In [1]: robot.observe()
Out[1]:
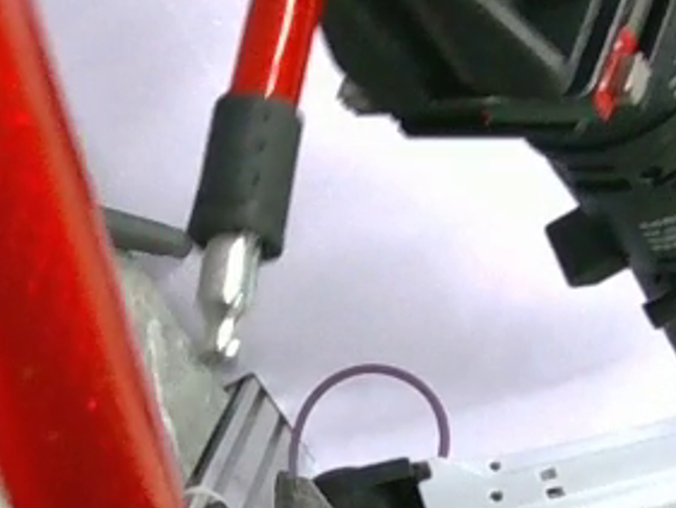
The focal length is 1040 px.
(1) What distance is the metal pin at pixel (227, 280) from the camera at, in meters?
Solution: Roughly 0.178 m from the viewpoint.
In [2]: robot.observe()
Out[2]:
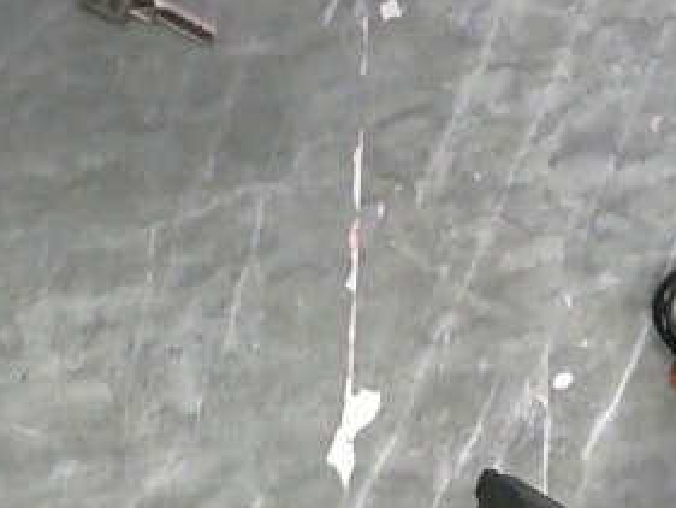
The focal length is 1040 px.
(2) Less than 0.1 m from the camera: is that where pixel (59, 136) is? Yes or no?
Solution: No
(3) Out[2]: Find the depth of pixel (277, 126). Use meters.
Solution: Looks like 0.319 m.
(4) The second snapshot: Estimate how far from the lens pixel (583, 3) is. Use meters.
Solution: I'd say 0.362 m.
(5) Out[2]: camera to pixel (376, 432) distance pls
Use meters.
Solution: Roughly 0.345 m.
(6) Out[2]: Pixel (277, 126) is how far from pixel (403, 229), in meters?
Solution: 0.054 m or so.
